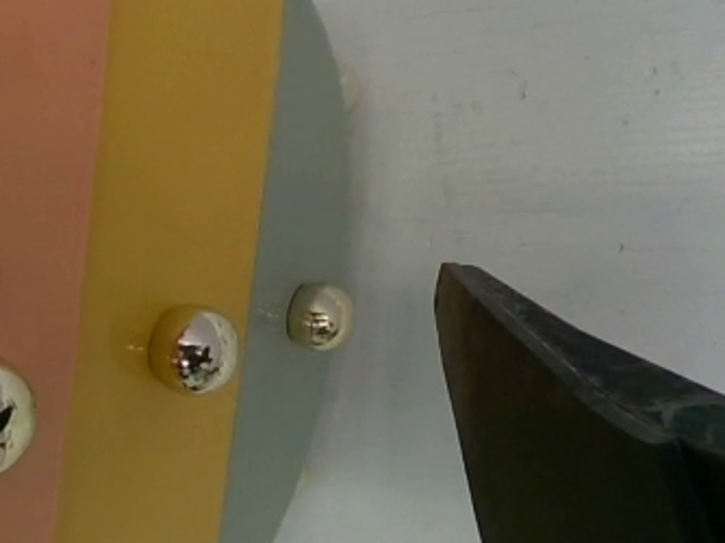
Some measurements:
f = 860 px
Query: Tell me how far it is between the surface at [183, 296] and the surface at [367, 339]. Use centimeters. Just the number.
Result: 13.2
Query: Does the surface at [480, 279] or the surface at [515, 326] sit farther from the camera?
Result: surface at [480, 279]
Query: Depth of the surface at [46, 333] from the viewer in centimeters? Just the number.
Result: 17.7
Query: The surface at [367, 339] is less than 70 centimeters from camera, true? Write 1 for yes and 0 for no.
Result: 1
